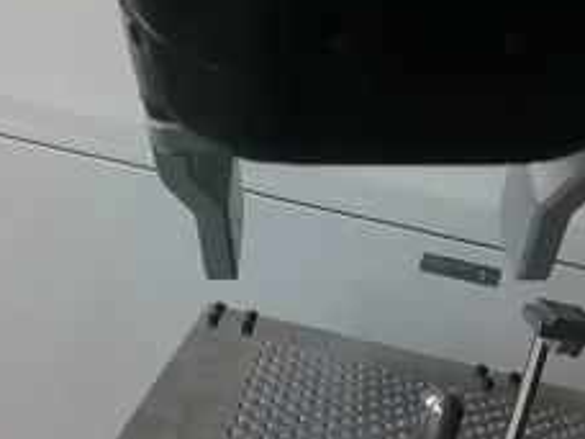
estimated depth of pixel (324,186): 123.6 cm
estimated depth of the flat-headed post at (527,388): 53.6 cm
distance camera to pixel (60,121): 126.2 cm
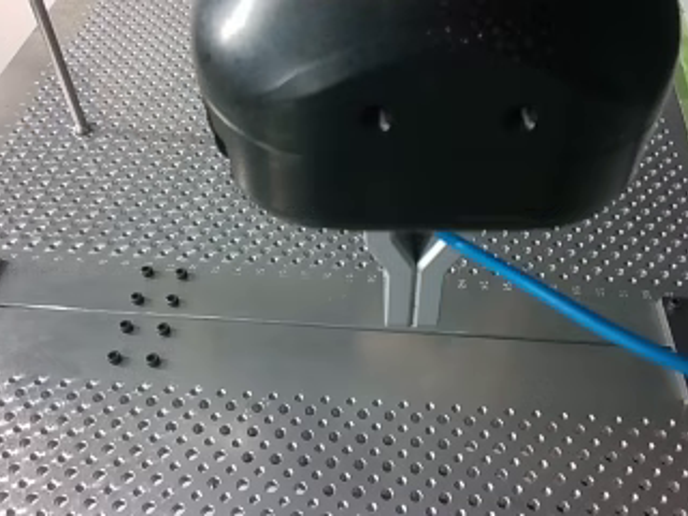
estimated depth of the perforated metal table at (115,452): 46.7 cm
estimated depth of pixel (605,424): 47.9 cm
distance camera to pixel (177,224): 62.2 cm
